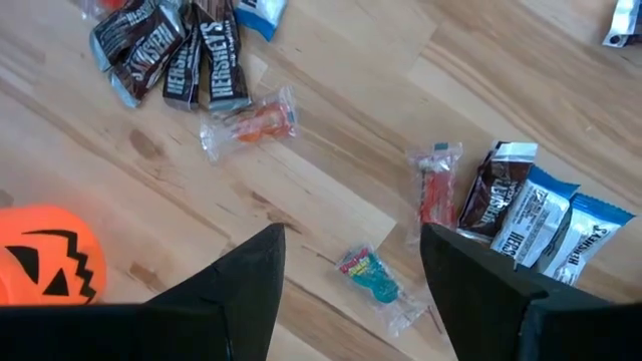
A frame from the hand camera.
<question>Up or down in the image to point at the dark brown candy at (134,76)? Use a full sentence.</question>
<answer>For pointing at the dark brown candy at (134,76), the required shift in the wrist image is up.</answer>
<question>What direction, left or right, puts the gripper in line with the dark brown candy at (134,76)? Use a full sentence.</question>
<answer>Relative to the gripper, the dark brown candy at (134,76) is on the left.</answer>
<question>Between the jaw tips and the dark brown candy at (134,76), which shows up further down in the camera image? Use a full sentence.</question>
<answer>In the camera image, the jaw tips appear further down.</answer>
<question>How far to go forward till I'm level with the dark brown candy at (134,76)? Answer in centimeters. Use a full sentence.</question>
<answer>Looking down the gripper's axis, the fingertips are behind the dark brown candy at (134,76) by 16.0 centimeters.</answer>
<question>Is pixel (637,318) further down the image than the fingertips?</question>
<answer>Yes.</answer>
